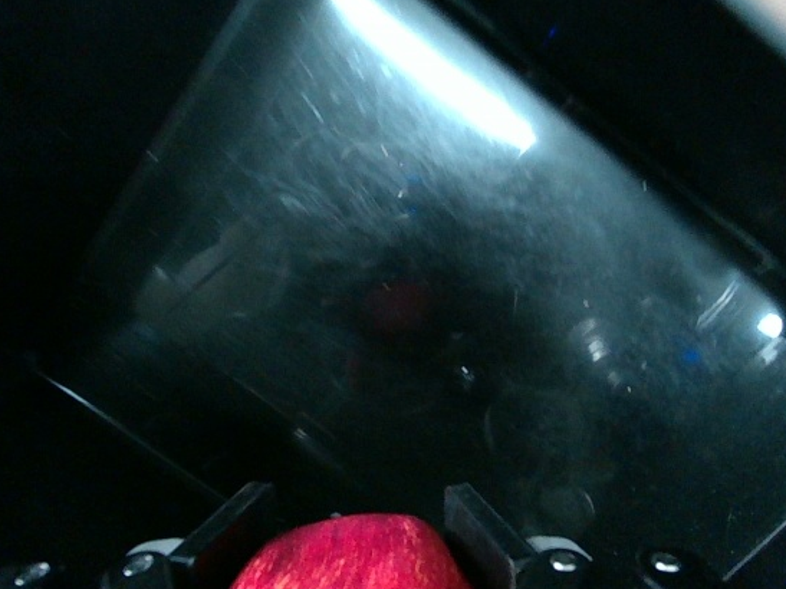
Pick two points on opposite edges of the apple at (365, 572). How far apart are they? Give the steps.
Actual size ≈ 4.4 cm
Edge pixels: (242, 572), (460, 572)
Apparent size = 460 - 242 = 218 px
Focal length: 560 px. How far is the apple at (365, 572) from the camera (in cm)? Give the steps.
Depth = focal length * actual size / apparent size = 560 * 4.4 / 218 = 11.3 cm
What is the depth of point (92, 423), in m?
0.24
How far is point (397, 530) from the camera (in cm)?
11.8
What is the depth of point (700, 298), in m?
0.21
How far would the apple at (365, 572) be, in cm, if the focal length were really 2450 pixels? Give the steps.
Depth = focal length * actual size / apparent size = 2450 * 4.4 / 218 = 49.4 cm
